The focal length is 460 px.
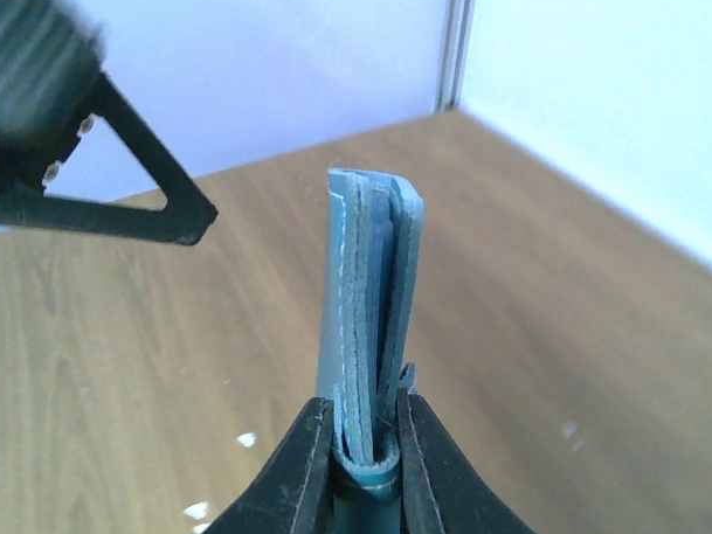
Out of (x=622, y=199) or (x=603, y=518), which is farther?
(x=622, y=199)

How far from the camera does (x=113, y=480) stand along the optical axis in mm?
299

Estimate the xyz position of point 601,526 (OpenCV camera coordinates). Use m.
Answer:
(0.150, 0.159, 0.275)

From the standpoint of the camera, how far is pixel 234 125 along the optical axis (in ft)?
1.941

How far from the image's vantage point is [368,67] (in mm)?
637

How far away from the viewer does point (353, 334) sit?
0.256 ft

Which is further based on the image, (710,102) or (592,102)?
(592,102)

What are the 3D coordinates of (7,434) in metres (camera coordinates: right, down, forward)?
(-0.245, 0.118, 0.323)

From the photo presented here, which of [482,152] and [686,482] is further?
[482,152]

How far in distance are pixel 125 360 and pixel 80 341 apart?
49mm

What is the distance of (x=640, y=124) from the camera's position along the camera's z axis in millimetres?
476

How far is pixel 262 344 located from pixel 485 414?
183 mm

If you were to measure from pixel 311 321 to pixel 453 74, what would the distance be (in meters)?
0.498

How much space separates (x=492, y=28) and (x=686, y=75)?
0.274m

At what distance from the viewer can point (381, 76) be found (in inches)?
25.82

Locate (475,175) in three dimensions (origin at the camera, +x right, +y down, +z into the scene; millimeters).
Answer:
(146, -112, 557)

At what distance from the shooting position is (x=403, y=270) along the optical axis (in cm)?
8.5

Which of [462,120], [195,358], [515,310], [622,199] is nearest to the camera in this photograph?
[195,358]

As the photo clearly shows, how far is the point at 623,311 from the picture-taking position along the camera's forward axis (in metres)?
0.399

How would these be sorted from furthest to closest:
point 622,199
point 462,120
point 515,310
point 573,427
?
point 462,120, point 622,199, point 515,310, point 573,427

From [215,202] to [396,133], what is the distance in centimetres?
26.9

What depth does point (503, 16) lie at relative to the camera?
0.594m

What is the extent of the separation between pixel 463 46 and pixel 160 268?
0.530 meters
